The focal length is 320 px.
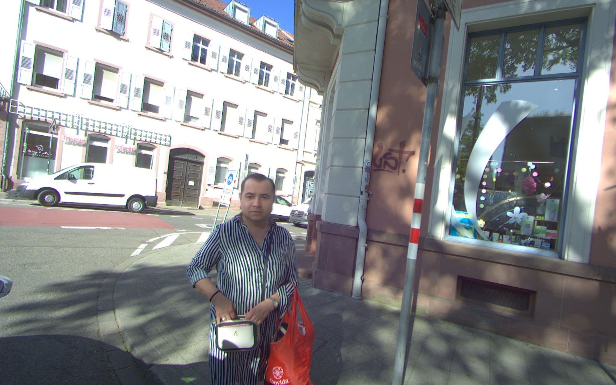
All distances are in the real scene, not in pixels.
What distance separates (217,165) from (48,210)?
35.8 feet

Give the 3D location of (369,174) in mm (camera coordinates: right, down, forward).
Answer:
(826, -353, 4337)

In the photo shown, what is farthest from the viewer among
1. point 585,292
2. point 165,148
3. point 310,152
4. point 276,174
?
point 310,152

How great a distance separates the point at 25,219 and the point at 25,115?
10136 millimetres

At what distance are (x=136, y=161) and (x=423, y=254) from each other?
18.8 m

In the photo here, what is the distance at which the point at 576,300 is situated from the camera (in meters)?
3.22

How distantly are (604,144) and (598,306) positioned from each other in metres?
1.57

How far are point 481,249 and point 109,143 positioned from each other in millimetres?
19500

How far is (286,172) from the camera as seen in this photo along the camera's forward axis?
81.4 feet

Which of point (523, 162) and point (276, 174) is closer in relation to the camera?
point (523, 162)

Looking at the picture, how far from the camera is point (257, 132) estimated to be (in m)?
23.0

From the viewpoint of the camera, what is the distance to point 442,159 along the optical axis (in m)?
4.00

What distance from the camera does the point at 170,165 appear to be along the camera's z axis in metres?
19.7

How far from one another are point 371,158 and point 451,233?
139cm

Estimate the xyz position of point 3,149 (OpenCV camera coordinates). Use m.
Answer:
(-14.43, -2.37, 14.92)

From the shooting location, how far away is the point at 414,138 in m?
4.14

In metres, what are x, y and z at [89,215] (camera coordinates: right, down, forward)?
(-7.81, 0.47, 11.26)

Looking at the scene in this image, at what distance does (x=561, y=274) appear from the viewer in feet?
10.7

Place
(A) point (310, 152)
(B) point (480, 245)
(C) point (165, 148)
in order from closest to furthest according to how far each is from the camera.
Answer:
(B) point (480, 245) < (C) point (165, 148) < (A) point (310, 152)

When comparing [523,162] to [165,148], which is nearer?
[523,162]

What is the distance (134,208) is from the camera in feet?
45.0

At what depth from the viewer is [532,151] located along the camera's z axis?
1075 cm

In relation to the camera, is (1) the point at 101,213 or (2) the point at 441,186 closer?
(2) the point at 441,186
